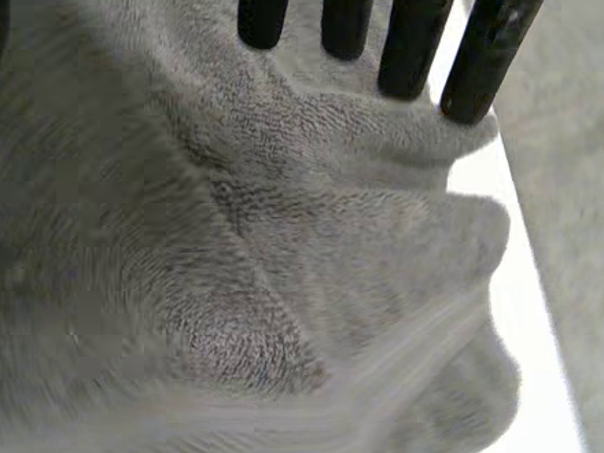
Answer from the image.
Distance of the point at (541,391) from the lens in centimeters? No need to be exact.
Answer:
I'd say 49 cm.
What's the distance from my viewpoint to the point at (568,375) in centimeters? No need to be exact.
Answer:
Maybe 56 cm.
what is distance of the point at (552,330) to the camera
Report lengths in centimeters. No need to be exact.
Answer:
Somewhere near 57 cm.
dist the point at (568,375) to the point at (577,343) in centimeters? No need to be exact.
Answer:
Roughly 3 cm in a straight line.
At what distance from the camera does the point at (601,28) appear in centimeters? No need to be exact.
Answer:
It's about 59 cm away.
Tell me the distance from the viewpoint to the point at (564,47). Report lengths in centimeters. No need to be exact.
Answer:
About 61 cm.
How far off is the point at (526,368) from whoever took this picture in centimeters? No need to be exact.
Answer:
About 47 cm from the camera.
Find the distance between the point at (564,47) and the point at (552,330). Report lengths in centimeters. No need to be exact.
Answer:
I'd say 30 cm.
